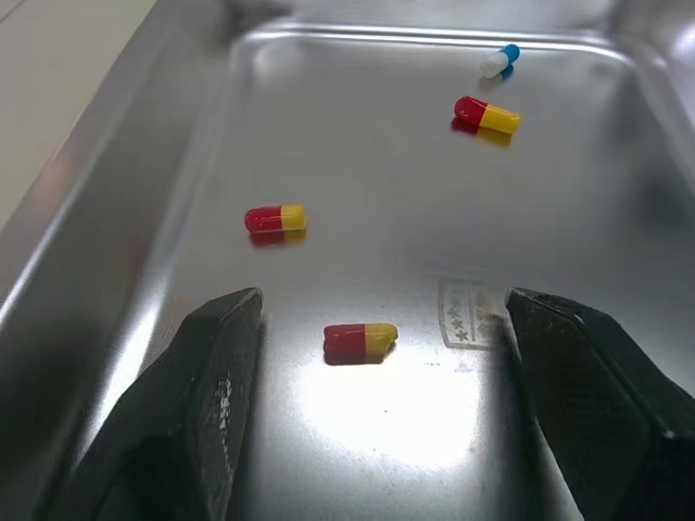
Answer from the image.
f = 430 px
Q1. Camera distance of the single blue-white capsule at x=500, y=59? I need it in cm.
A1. 16.3

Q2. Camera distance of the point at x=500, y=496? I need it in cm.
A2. 8.6

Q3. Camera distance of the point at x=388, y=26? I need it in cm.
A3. 18.4

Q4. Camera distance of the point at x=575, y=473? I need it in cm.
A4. 7.5

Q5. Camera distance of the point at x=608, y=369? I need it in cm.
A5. 6.5

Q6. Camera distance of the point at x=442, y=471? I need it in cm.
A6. 8.9

